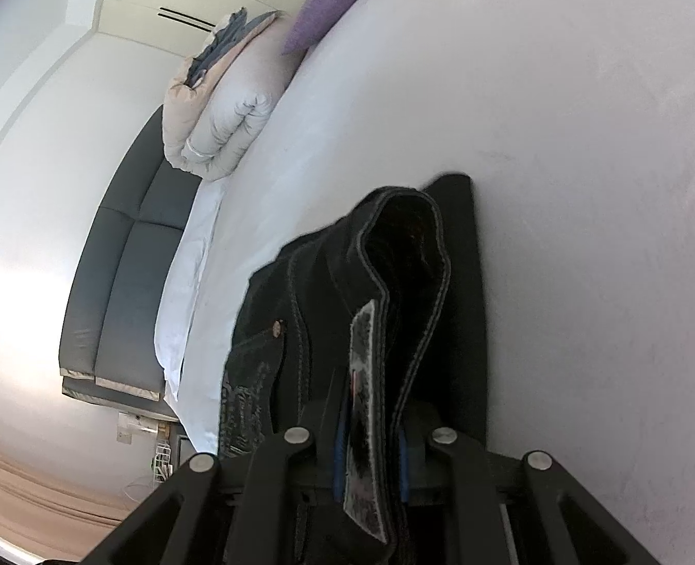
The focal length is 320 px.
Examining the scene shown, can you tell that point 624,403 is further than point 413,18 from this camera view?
No

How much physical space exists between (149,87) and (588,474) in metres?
2.617

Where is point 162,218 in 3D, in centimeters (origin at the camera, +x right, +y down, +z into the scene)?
(-99.4, -34.4, 147.3)

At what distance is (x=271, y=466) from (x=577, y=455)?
99 millimetres

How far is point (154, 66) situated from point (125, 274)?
1656 mm

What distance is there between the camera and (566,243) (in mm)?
106

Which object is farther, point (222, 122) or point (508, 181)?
point (222, 122)

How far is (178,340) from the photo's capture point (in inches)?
43.34

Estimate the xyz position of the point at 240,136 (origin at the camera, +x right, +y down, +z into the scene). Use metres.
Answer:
(-0.381, -0.511, 0.995)

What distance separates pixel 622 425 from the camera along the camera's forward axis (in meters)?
0.066

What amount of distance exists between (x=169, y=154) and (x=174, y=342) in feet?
2.542

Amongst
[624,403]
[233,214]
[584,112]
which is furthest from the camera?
[233,214]

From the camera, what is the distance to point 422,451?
0.072m

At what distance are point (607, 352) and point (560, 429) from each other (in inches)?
1.28

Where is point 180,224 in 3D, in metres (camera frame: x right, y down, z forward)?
(-0.891, -0.311, 1.508)

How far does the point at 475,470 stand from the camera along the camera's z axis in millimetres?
61

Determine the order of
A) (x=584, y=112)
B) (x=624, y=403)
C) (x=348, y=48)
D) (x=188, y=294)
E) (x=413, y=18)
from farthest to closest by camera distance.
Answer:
(x=188, y=294) > (x=348, y=48) > (x=413, y=18) > (x=584, y=112) > (x=624, y=403)

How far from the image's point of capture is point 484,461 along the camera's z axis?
0.064 meters

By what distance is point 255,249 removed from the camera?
502 mm

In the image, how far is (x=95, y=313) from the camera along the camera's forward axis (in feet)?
3.927

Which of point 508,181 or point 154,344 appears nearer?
point 508,181

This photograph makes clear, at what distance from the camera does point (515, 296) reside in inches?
4.77

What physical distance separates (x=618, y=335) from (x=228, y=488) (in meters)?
0.127
